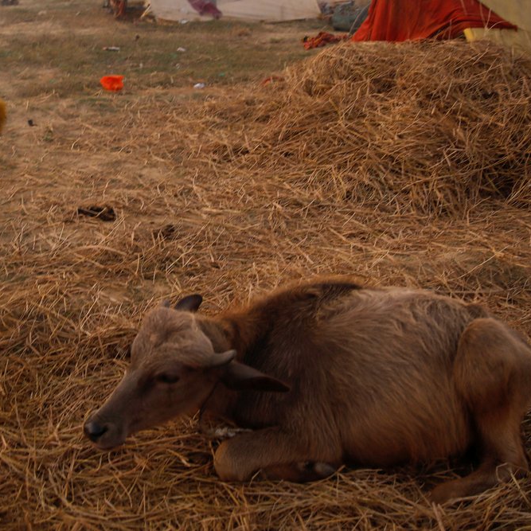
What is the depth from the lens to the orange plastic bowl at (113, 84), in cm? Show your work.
Edges: (99, 82), (124, 82)
Actual size across the line of sight ≈ 37.8 cm
Apparent size = 124 − 99 = 25 px
Focal length ≈ 670 px
Depth = focal length × actual size ÷ apparent size = 670 × 37.8 ÷ 25 = 1013.0 cm
